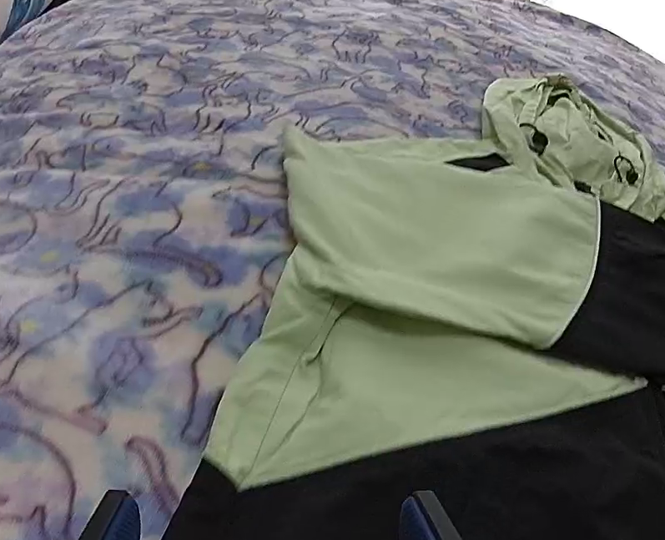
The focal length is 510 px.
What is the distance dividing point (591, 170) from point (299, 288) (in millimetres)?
394

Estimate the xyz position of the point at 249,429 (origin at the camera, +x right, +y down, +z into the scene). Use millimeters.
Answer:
(-39, 74, 230)

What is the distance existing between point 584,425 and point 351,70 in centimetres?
50.7

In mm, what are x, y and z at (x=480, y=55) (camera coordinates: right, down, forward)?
(230, -334, 721)

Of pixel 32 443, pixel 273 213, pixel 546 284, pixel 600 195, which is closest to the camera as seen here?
pixel 32 443

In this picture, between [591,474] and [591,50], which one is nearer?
[591,474]

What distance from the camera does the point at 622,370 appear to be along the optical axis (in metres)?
0.31

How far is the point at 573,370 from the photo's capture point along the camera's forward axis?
29.9 cm

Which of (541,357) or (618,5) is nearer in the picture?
(541,357)

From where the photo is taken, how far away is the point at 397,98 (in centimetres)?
57.9

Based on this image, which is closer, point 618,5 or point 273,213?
point 273,213

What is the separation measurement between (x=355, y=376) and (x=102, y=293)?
16.7 centimetres

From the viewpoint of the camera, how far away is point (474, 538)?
201mm

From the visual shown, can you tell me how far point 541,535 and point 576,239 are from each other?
26.7cm

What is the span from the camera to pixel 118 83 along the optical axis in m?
0.55

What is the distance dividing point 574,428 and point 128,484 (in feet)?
0.78

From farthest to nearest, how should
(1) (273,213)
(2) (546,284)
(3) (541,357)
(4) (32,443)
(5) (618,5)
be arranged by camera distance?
1. (5) (618,5)
2. (1) (273,213)
3. (2) (546,284)
4. (3) (541,357)
5. (4) (32,443)

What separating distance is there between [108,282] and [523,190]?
1.137ft

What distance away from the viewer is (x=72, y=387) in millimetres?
244

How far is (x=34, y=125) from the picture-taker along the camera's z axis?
1.517ft

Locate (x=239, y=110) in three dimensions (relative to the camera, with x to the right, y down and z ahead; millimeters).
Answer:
(-92, -172, 524)

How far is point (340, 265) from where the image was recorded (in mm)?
319

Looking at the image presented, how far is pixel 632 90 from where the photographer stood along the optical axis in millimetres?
799
